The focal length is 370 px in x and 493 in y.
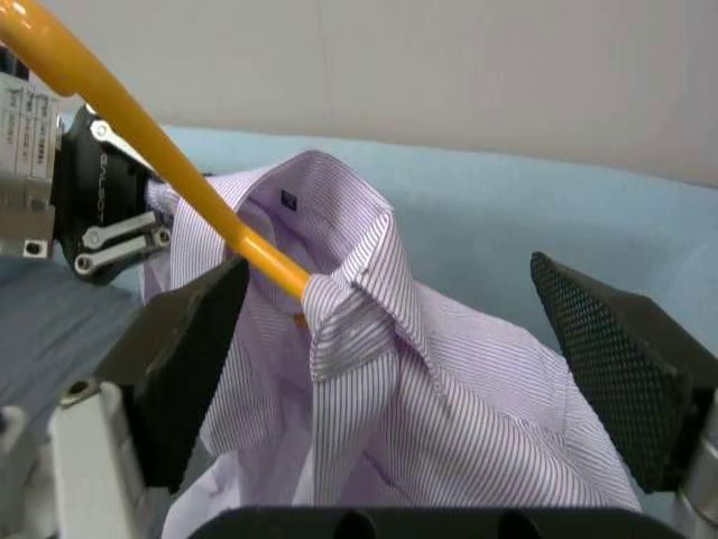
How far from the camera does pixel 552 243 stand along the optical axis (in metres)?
0.551

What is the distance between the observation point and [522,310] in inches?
23.32

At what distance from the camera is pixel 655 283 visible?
49.5cm

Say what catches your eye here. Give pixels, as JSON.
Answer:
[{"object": "collar", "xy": [349, 258]}]
